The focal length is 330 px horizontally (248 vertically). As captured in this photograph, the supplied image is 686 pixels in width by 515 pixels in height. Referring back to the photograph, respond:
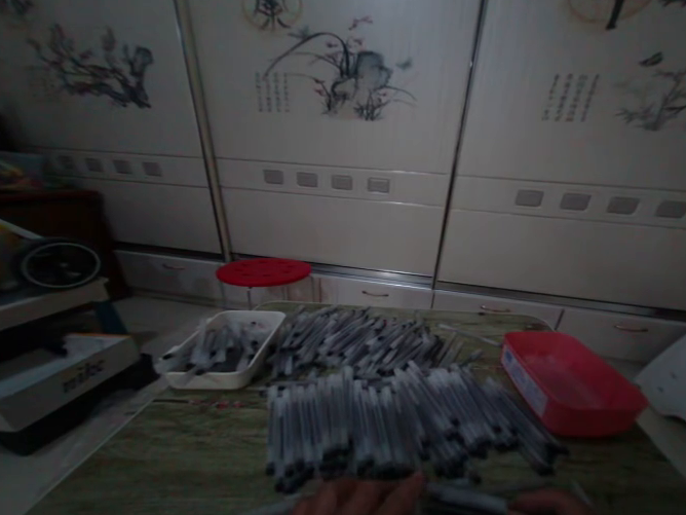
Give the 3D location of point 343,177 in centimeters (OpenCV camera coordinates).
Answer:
(1.3, -41.4, 132.9)

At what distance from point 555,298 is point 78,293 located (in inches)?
67.00

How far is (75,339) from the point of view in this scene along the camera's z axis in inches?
53.87

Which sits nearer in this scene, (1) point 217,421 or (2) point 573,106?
(1) point 217,421

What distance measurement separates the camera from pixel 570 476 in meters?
0.310

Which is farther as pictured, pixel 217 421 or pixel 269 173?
pixel 269 173

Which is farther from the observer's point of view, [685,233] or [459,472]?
[685,233]

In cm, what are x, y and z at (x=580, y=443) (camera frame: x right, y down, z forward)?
(30.0, 31.6, 35.1)

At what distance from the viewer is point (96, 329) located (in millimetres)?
1449

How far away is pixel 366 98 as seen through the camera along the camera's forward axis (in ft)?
3.787

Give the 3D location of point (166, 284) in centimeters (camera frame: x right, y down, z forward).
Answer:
(-91.3, 20.0, 197.3)

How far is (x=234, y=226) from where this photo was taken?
1.685 m

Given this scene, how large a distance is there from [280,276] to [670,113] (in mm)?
1388

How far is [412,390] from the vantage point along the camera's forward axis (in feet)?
1.488

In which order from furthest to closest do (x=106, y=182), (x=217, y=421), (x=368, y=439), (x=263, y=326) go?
(x=106, y=182), (x=263, y=326), (x=217, y=421), (x=368, y=439)

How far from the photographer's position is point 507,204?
1.080 metres

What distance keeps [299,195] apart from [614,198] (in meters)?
1.177

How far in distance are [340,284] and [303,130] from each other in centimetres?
81.1

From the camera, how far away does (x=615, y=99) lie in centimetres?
83.1

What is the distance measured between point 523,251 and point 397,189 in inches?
22.43

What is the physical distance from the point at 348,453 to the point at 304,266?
1.020m

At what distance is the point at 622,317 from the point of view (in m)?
1.103

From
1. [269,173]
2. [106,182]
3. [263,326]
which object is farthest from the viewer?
[106,182]
